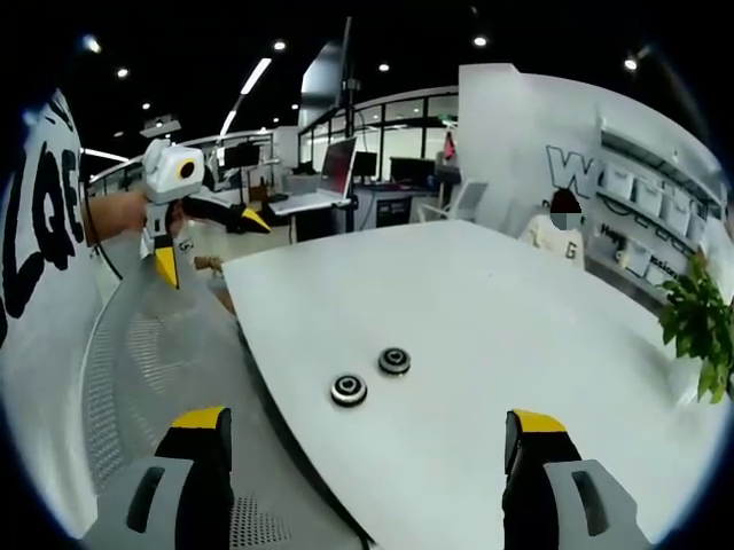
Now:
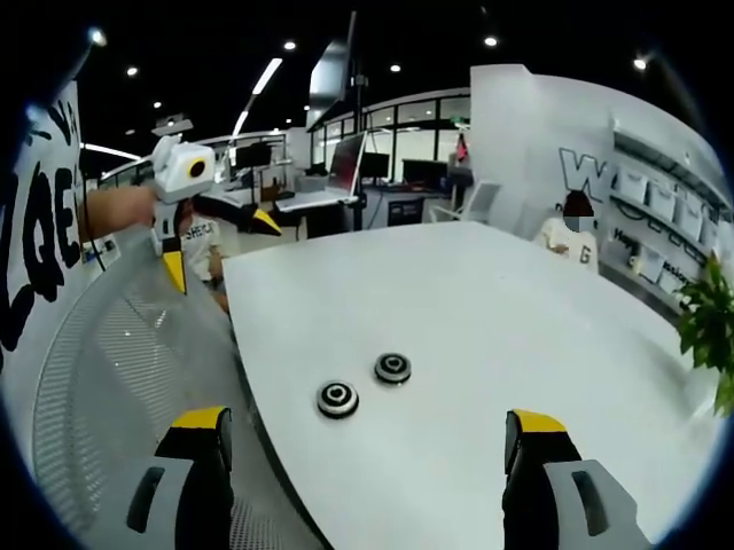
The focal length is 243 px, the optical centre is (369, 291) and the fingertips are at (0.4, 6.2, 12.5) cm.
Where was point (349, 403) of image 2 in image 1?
[358, 393]
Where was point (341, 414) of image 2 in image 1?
[352, 403]
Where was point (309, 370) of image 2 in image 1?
[316, 364]
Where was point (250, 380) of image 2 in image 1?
[264, 375]
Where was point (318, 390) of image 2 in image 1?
[330, 381]
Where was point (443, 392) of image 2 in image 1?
[440, 382]
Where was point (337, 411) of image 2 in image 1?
[349, 400]
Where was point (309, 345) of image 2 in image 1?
[316, 342]
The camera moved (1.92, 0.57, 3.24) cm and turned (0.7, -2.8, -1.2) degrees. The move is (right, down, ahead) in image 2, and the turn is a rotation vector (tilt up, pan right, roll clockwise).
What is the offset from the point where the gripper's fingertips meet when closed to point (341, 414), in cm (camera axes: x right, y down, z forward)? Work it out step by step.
Same point in image 1: (352, 403)
Lens distortion: too large to triangulate
Depth by eye ≈ 21.8 cm
Right of the camera ≈ -2.8 cm
Down from the camera ≈ 12.1 cm
From the fingertips = (right, down, depth) − fingertips = (-2.8, 12.1, 21.8) − (0.4, 6.2, 12.5) = (-3.2, 5.9, 9.3) cm
Between the fingers? no
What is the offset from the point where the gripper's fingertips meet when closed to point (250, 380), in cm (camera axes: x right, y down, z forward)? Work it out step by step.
Same point in image 1: (264, 375)
Lens distortion: too large to triangulate
Depth by eye ≈ 25.3 cm
Right of the camera ≈ -14.3 cm
Down from the camera ≈ 10.7 cm
From the fingertips = (right, down, depth) − fingertips = (-14.3, 10.7, 25.3) − (0.4, 6.2, 12.5) = (-14.7, 4.5, 12.8) cm
Between the fingers? no
